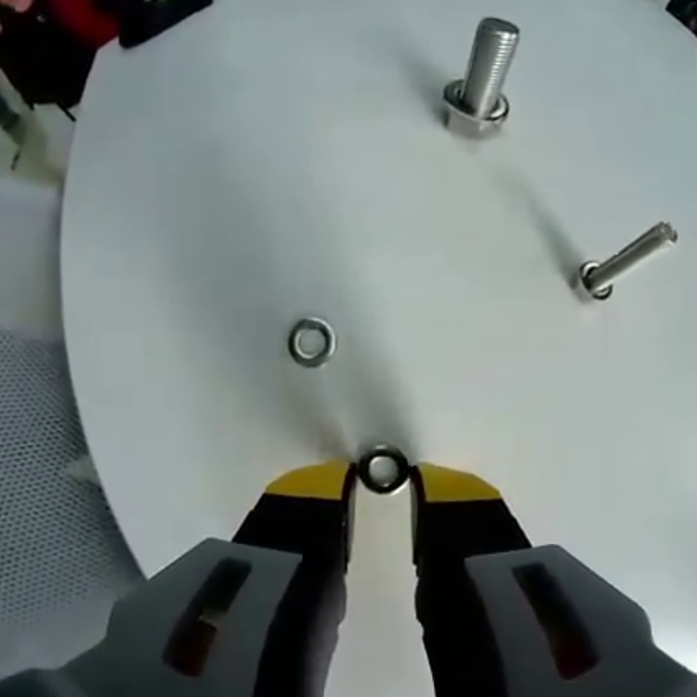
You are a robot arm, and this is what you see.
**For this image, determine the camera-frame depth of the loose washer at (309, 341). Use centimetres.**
Around 13.4 centimetres.

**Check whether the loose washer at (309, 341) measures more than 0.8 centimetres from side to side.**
Yes.

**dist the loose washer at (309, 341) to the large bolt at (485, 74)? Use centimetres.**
Estimated: 14.2 centimetres.

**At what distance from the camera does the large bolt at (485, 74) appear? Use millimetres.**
The camera is 125 millimetres from the large bolt at (485, 74).

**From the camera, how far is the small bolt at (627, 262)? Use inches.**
It's 4.2 inches away.

